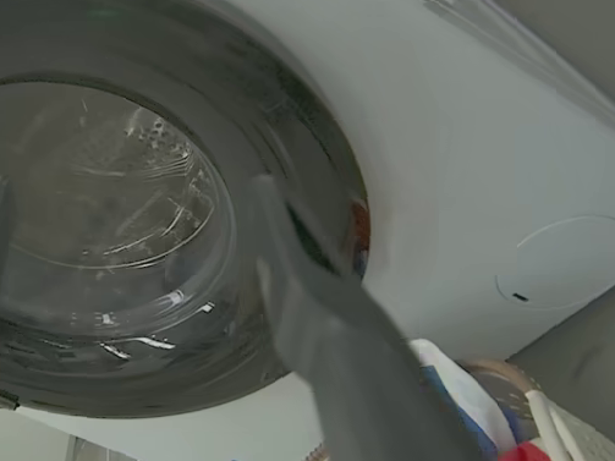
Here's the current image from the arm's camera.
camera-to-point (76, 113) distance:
46.2 centimetres
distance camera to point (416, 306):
62.3 centimetres
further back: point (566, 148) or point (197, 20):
Point (566, 148)
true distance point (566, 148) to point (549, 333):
24.6 centimetres
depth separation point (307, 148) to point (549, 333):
27.5 centimetres
